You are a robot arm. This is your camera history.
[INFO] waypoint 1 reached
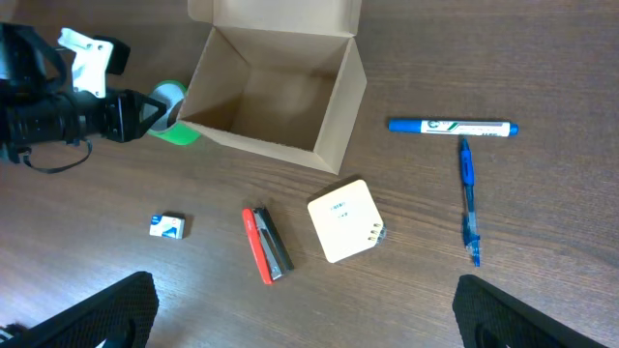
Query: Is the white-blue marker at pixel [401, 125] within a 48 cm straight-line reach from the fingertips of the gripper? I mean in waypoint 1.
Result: Yes
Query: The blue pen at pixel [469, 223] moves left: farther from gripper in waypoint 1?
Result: No
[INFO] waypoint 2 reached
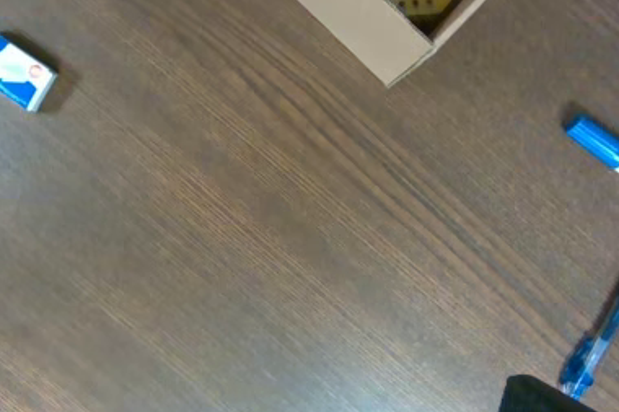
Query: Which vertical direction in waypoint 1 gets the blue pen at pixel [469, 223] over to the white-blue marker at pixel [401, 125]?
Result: up
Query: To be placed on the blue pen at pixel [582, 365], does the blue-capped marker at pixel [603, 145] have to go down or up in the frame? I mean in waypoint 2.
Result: down
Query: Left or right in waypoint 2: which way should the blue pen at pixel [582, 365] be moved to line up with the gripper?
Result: left
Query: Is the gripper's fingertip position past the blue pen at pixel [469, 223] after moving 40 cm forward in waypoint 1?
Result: Yes
